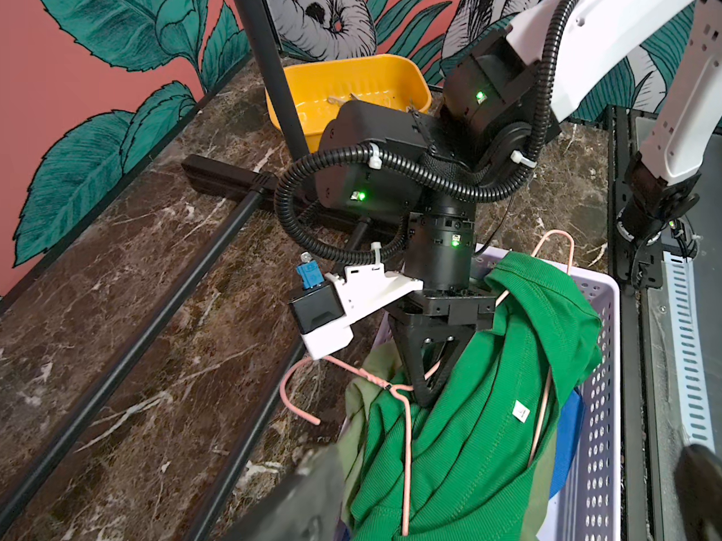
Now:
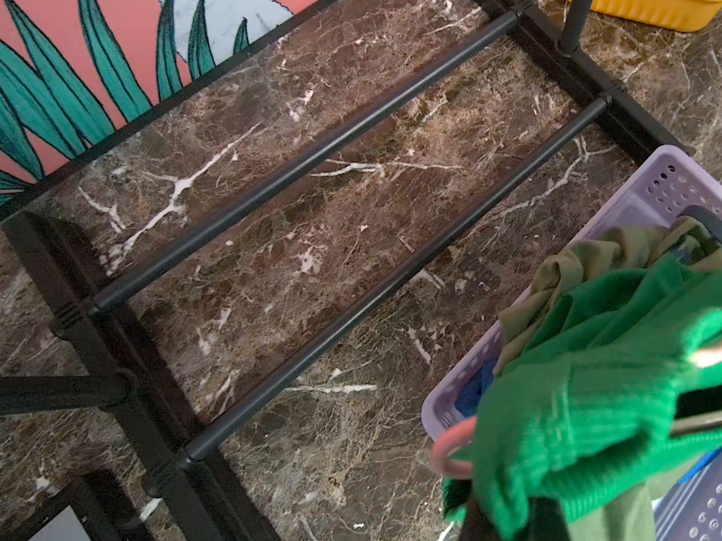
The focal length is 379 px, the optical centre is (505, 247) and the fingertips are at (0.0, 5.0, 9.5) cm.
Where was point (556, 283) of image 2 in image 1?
[363, 401]
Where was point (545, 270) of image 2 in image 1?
[353, 392]
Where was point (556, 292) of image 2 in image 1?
[367, 408]
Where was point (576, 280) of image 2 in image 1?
[378, 391]
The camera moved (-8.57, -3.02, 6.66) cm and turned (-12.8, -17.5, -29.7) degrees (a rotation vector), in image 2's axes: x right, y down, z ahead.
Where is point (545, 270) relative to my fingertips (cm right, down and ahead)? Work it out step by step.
Same point in image 1: (353, 392)
Lens distortion: small
With the camera's turn undone = (353, 392) rotated by (12.8, 17.5, 29.7) degrees = (451, 242)
Parallax in x = 451 - 545 = -94 px
Pixels from centre = 451 - 505 = -54 px
Depth = (focal length * move right - pixels from centre * move ahead) / parallax = (379 * (-8.57) - (-54) * 6.66) / (-94) = (-3248.03 - (-359.64)) / (-94) = -2888.39 / (-94) = 30.7 cm
Right of the camera ≈ 3.3 cm
Down from the camera ≈ 1.7 cm
Offset = (right, down, depth) - fingertips = (3.3, 1.7, 30.7) - (0.0, 5.0, 9.5) = (3.3, -3.3, 21.2) cm
Would the fingertips close on that exact spot? no
